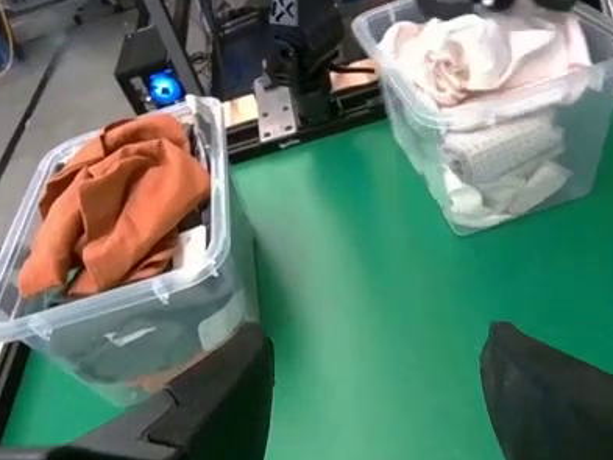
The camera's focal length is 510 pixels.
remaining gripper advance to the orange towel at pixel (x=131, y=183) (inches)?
12.6 in
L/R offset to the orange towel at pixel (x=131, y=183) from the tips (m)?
0.176 m left
